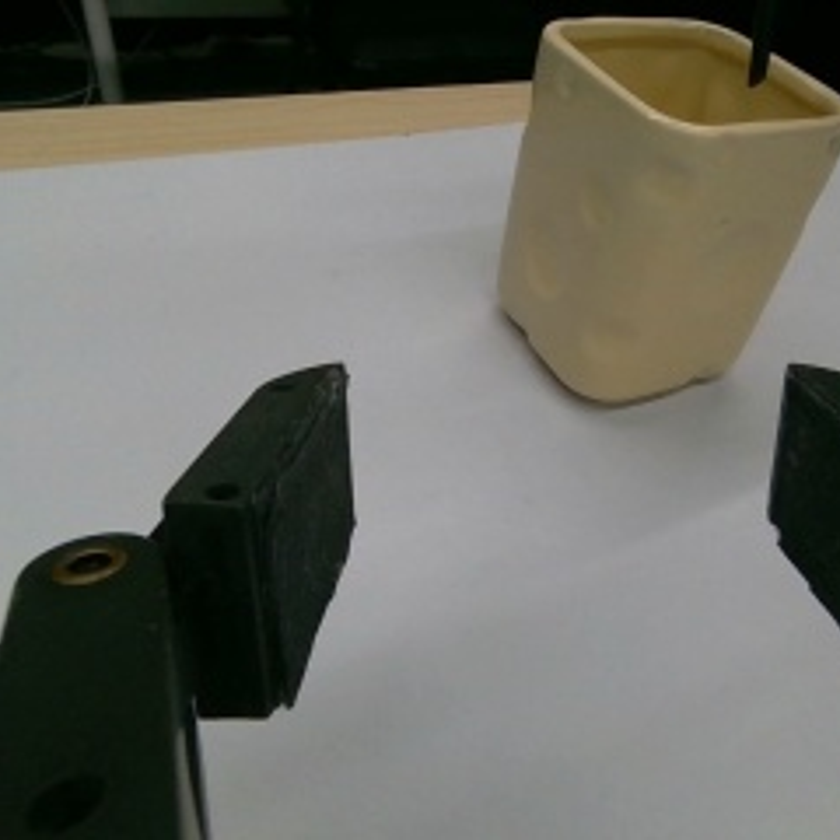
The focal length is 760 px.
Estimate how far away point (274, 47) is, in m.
2.00
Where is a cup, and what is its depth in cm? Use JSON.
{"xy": [677, 159], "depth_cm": 20.8}
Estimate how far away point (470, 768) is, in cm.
18.4
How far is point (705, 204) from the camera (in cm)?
22.0
